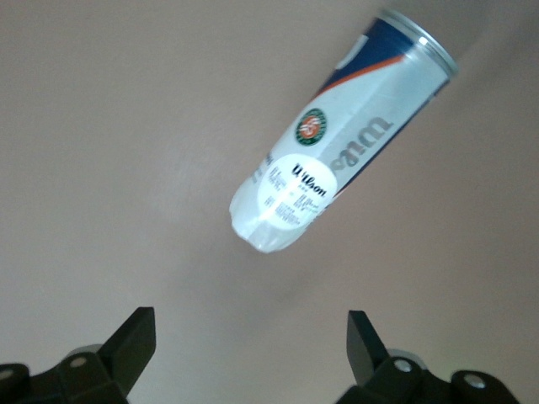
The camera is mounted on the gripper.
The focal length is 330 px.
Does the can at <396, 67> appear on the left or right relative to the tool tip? right
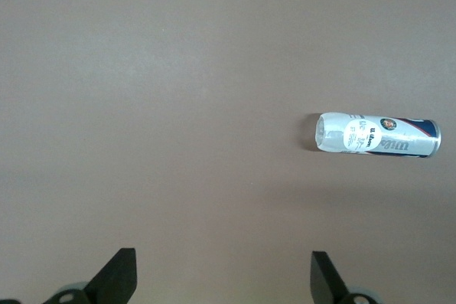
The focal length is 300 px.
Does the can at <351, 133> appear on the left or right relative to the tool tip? right
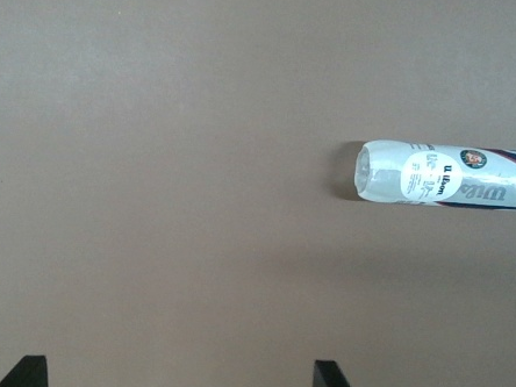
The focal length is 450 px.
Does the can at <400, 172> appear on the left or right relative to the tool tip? right
